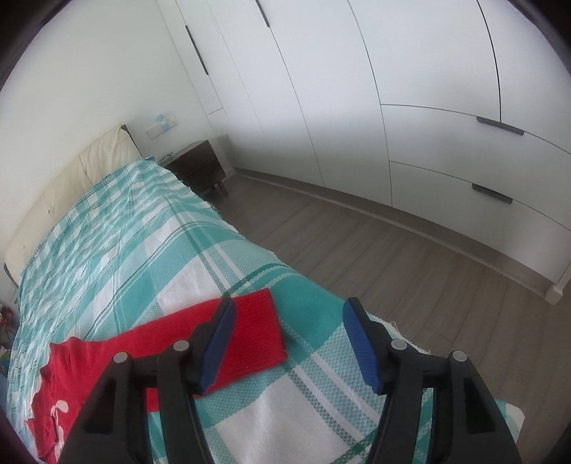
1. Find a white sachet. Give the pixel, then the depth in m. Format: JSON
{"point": null, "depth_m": null}
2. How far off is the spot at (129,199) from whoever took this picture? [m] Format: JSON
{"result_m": 0.797}
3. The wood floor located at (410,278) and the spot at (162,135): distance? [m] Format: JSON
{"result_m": 1.856}
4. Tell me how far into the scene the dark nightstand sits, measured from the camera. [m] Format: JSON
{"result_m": 1.372}
